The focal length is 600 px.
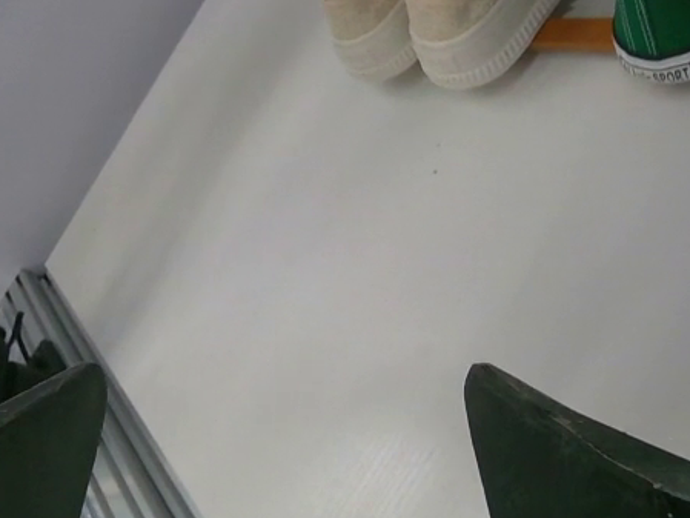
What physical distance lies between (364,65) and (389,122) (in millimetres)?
54

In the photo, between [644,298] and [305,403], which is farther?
[305,403]

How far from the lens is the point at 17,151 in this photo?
83.3 centimetres

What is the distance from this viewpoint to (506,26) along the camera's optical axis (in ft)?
1.370

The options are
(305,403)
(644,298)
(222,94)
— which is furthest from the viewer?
(222,94)

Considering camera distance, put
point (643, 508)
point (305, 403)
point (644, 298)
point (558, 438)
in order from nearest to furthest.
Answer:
1. point (643, 508)
2. point (558, 438)
3. point (644, 298)
4. point (305, 403)

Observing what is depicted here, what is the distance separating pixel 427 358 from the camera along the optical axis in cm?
40.9

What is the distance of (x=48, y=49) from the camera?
81.0 cm

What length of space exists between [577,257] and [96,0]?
749mm

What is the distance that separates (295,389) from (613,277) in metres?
0.241

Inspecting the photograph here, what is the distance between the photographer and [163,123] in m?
0.787

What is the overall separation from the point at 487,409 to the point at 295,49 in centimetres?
59.4

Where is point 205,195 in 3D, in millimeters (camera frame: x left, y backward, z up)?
(154, -658, 69)

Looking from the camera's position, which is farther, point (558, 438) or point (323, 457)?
point (323, 457)

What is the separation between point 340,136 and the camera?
1.832 ft

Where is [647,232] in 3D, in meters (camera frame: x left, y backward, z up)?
(-0.173, -0.358, 0.014)

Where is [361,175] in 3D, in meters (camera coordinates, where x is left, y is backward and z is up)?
(-0.013, -0.519, 0.070)

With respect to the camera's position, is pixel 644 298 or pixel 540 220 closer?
pixel 644 298

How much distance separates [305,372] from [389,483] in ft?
0.381

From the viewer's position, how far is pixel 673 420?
31.1 cm

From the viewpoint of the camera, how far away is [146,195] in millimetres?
740

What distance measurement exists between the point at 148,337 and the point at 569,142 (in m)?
0.440

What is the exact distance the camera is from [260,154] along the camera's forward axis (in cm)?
62.3
